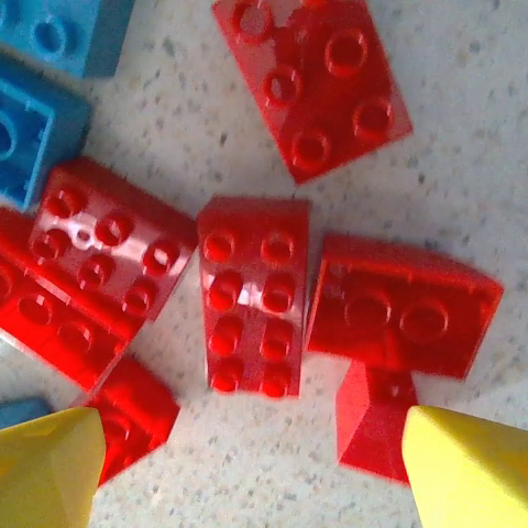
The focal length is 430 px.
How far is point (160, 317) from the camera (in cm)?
16.3
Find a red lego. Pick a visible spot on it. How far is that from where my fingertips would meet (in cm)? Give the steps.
Where the fingertips would meet: at (252, 428), depth ≈ 9.3 cm
Red lego: at (311, 57), depth ≈ 9.9 cm
Ahead = object depth - fingertip depth = 9.9 - 9.3 = 0.6 cm
Right of the fingertips ≈ 1.4 cm
Down from the fingertips ≈ -8.3 cm
Total distance = sqrt(ahead^2 + right^2 + down^2) = sqrt(0.6^2 + 1.4^2 + (-8.3)^2) = 8.4 cm
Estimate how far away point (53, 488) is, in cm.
7.2
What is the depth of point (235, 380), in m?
0.14
